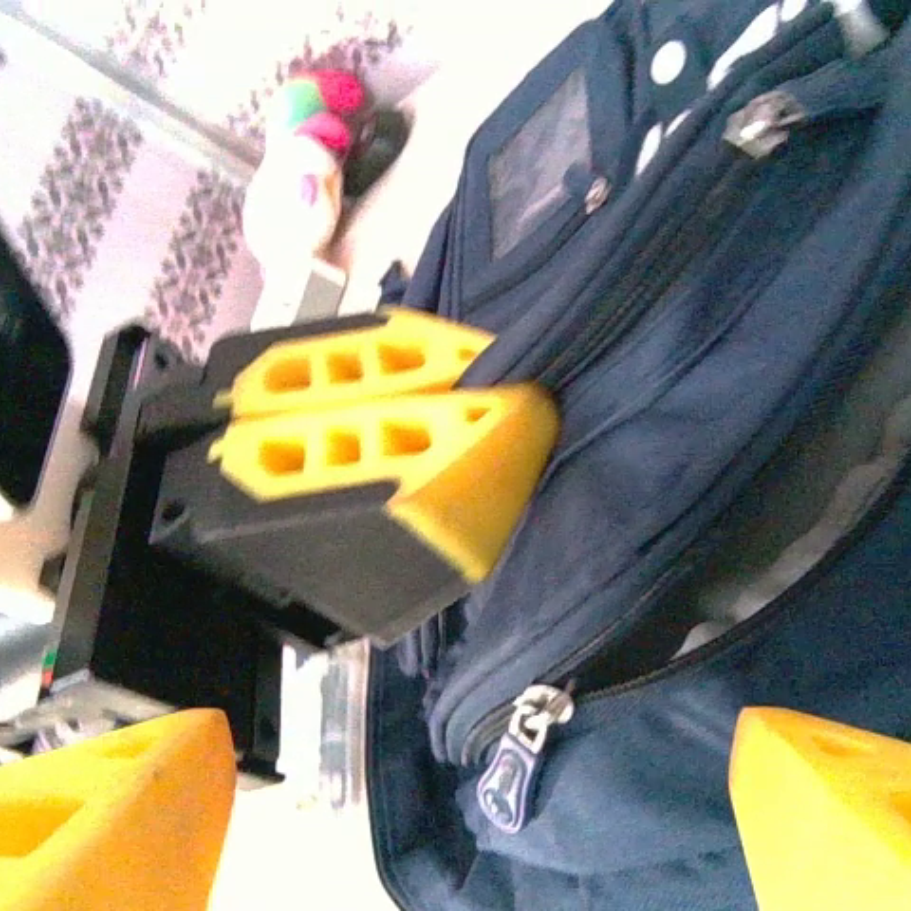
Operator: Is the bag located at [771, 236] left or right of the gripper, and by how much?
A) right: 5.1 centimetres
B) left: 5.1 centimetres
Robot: A)
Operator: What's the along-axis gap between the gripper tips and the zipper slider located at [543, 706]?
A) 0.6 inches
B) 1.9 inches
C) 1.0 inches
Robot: B)
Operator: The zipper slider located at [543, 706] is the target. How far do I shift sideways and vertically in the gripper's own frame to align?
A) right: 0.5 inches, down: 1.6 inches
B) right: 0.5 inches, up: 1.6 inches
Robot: A)
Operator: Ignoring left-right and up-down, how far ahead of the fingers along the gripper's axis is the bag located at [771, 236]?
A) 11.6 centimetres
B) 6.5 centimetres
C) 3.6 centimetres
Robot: B)
